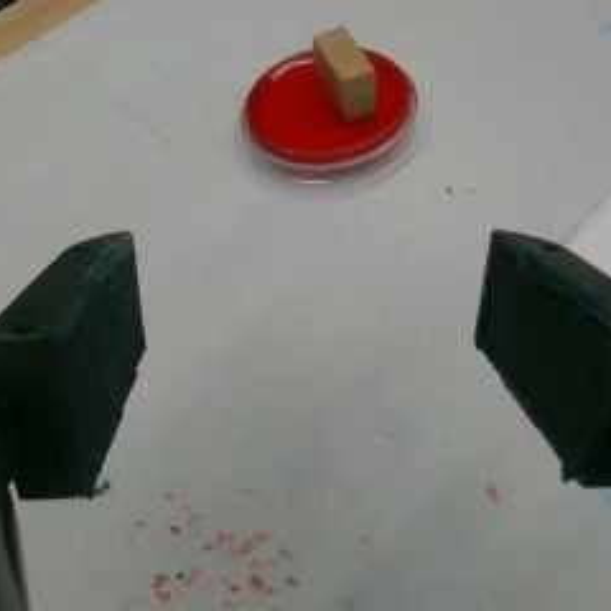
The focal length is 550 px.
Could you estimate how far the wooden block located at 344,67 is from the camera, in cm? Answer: 22.5 centimeters
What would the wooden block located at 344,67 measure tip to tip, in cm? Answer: 4.0 centimeters
